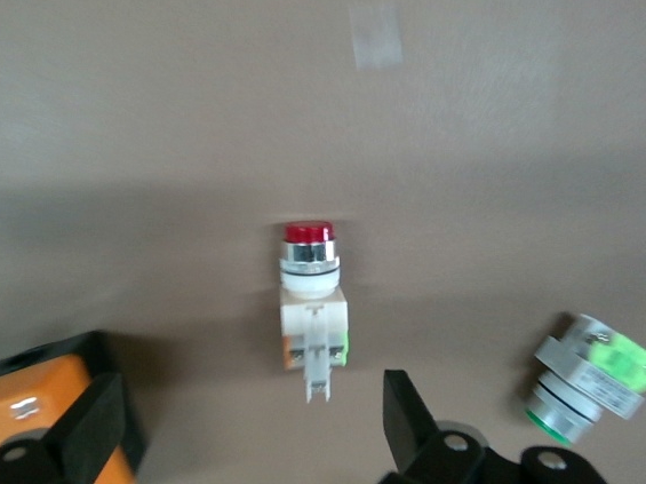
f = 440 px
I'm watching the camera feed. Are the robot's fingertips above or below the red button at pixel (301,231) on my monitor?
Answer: below
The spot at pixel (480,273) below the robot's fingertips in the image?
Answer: no
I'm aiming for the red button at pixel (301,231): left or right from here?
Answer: right
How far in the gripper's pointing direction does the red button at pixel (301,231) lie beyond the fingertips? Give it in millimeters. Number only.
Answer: 48
